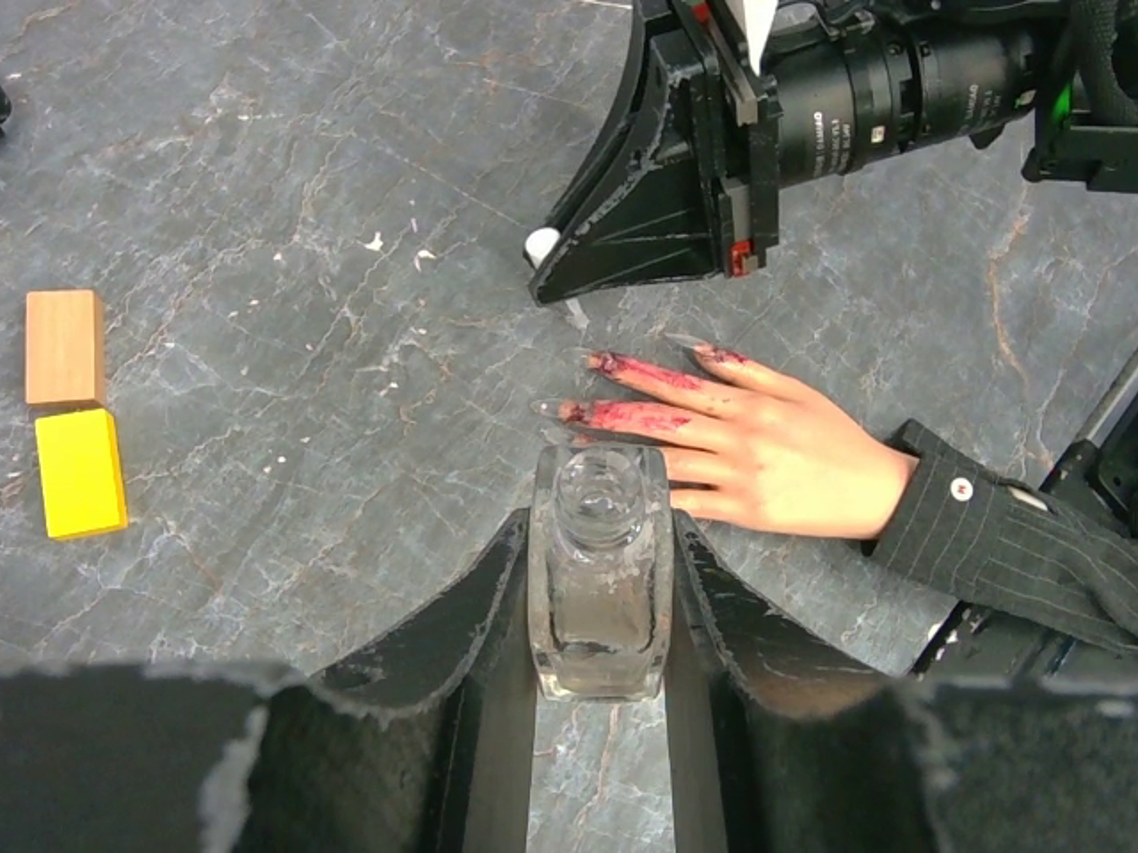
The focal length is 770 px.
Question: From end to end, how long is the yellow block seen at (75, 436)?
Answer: 5 cm

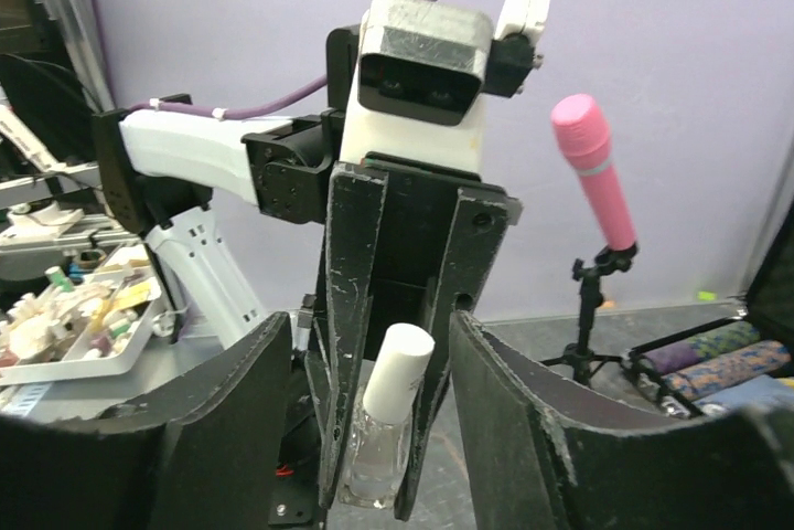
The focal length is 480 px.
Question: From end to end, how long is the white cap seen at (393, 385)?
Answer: 3 cm

